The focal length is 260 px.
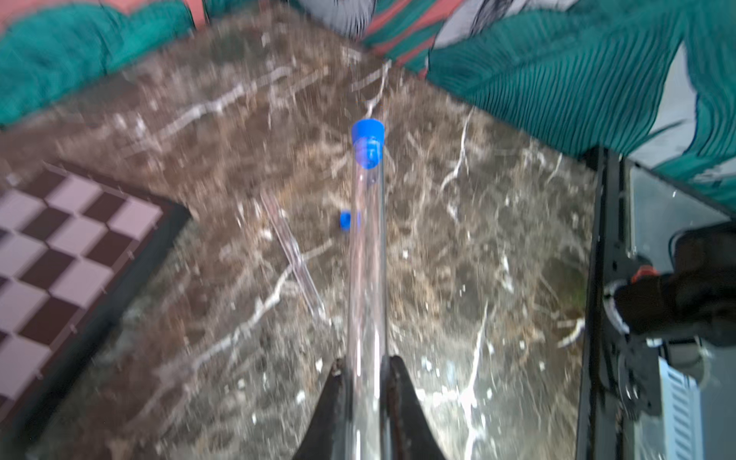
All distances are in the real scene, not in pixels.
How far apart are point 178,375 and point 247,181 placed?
0.20m

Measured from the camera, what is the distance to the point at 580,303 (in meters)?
0.33

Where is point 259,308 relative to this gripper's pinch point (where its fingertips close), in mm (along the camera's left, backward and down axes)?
(105, -170, 32)

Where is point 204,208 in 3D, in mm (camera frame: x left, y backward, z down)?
(185, -304, -16)

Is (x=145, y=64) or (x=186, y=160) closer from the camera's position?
(x=186, y=160)

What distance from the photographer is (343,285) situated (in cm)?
29.0

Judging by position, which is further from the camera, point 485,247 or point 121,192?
point 485,247

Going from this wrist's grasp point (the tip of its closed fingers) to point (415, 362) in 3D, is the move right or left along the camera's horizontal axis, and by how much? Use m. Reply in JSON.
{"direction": "right", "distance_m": 0.056}

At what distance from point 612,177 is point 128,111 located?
2.518 ft

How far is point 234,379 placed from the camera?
23.5 centimetres

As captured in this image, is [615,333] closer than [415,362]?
No

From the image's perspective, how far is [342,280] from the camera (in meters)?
0.29

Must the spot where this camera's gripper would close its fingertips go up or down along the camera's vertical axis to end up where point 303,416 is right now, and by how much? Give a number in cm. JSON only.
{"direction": "down", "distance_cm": 11.2}

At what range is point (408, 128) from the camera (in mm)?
425

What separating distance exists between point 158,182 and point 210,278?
0.448ft

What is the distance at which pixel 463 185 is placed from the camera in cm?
38.9

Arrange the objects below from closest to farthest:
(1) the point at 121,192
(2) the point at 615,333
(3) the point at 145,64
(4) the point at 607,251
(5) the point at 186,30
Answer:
(1) the point at 121,192
(2) the point at 615,333
(4) the point at 607,251
(3) the point at 145,64
(5) the point at 186,30

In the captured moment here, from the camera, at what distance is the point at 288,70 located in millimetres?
438

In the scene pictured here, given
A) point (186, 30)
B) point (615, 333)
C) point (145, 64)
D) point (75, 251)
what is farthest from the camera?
point (186, 30)

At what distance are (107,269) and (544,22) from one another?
2.131 ft

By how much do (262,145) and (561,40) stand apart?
1.637ft

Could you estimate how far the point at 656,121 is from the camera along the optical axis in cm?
43.1

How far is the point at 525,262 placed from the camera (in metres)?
0.35

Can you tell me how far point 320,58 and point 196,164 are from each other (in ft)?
0.94

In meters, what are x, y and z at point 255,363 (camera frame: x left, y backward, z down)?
(0.100, -0.243, 0.124)

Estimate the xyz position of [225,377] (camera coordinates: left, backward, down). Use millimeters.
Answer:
(124, -235, 131)

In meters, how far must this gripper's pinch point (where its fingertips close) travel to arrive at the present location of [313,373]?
0.18
